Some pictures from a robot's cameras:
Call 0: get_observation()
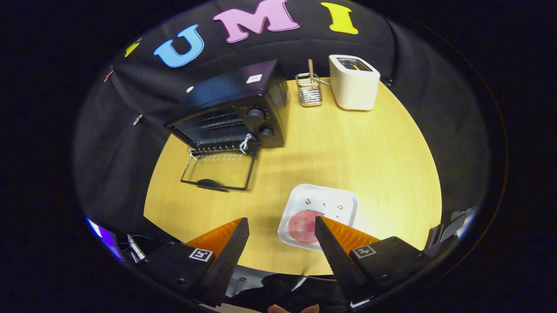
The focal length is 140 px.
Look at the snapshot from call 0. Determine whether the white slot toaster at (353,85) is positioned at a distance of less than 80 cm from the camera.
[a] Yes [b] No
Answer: [a] Yes
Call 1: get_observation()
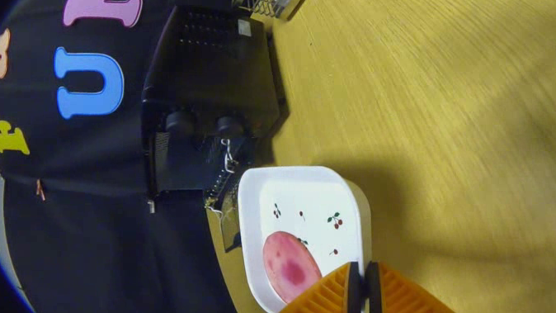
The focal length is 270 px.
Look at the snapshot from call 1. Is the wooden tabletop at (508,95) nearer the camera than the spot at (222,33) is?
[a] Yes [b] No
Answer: [a] Yes
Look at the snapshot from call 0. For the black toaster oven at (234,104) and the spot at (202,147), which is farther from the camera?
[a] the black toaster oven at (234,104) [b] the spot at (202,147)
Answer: [b] the spot at (202,147)
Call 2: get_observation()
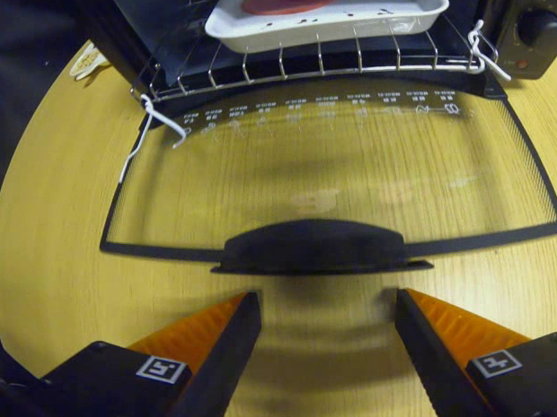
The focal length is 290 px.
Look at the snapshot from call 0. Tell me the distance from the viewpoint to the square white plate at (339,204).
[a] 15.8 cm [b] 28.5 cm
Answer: [b] 28.5 cm
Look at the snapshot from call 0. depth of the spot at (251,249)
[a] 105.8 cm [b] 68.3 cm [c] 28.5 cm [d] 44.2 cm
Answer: [c] 28.5 cm
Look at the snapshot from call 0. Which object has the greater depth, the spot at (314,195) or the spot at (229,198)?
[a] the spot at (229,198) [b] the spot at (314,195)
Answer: [a] the spot at (229,198)
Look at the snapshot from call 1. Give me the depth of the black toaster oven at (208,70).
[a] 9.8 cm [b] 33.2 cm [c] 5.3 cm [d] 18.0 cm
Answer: [b] 33.2 cm
